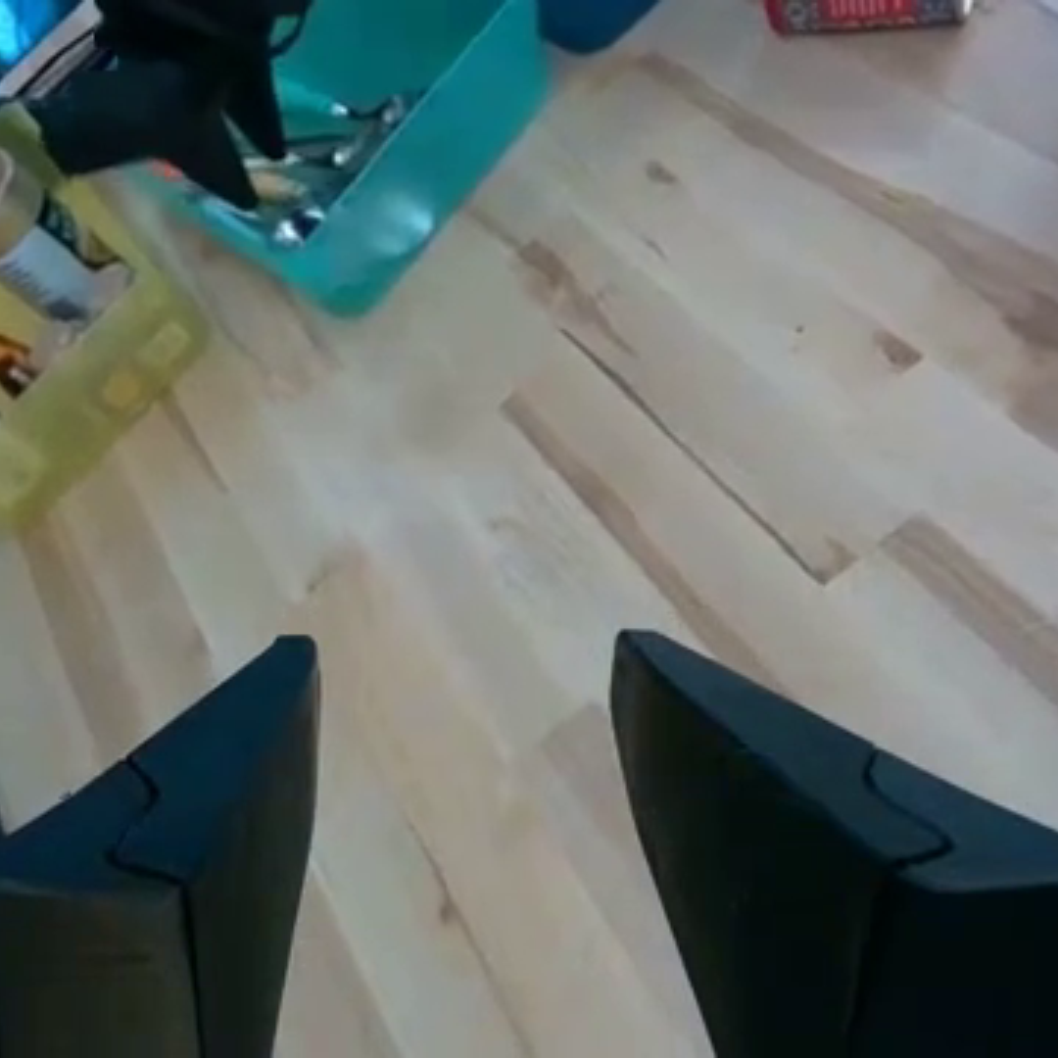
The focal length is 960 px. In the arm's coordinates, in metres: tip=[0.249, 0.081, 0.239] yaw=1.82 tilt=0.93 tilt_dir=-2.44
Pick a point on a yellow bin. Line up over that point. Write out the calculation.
Yellow bin: at (110, 365)
Spot straight below the gripper: (822, 878)
Gap right in the picture ≈ -0.298 m
Gap up in the picture ≈ 0.266 m
Picture right, in the arm's axes = (cos(yaw), sin(yaw)) = (cos(1.82), sin(1.82)) = (-0.247, 0.969)
Picture up, in the arm's axes = (-sin(yaw), cos(yaw)) = (-0.969, -0.247)
Move = gap right * picture right + gap up * picture up = -0.298 * (-0.247, 0.969) + 0.266 * (-0.969, -0.247) = (-0.184, -0.354) m
Goal = tip + move = (0.249, 0.081) + (-0.184, -0.354) = (0.065, -0.273) m
Distance to move = sqrt((-0.184)^2 + (-0.354)^2) = 0.399 m
Lined up already (within 0.02 m)? 0.399 >= 0.02, so no
